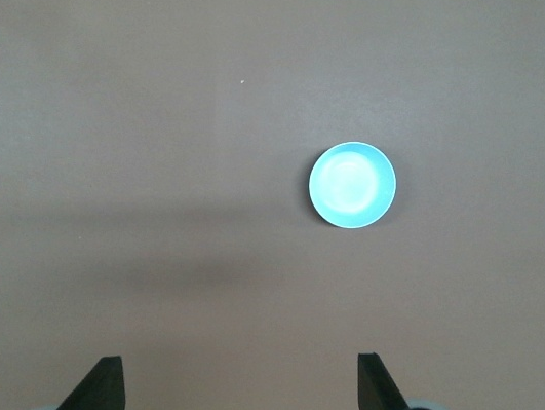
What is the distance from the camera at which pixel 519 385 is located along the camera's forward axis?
0.632 metres

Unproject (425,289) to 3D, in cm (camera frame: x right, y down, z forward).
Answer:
(23.8, 13.1, 61.4)

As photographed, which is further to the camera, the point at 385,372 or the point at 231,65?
the point at 231,65

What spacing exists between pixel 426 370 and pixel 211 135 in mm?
502

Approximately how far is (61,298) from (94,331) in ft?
0.249

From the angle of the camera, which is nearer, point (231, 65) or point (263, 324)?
point (231, 65)

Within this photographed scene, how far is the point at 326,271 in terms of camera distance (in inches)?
24.17

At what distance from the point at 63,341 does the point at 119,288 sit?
0.137 m

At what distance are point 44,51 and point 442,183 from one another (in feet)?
2.030

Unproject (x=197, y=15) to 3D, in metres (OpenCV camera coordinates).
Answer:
(-0.107, -0.269, 0.570)

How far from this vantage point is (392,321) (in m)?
0.622

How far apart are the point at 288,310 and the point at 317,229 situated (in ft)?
0.450

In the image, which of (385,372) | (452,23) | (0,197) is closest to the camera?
(385,372)

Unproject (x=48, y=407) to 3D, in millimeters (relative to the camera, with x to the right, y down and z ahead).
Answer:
(-379, 343, 652)

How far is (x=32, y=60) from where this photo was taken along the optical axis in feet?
1.908

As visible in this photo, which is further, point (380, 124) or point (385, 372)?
point (380, 124)

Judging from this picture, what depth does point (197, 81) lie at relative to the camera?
0.581m

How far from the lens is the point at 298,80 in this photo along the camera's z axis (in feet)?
1.899

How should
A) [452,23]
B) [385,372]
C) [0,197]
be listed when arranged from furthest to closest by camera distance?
1. [0,197]
2. [452,23]
3. [385,372]

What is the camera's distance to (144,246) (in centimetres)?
61.4

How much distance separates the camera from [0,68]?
58.4cm

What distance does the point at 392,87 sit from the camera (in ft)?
1.895

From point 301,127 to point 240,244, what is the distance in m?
0.197
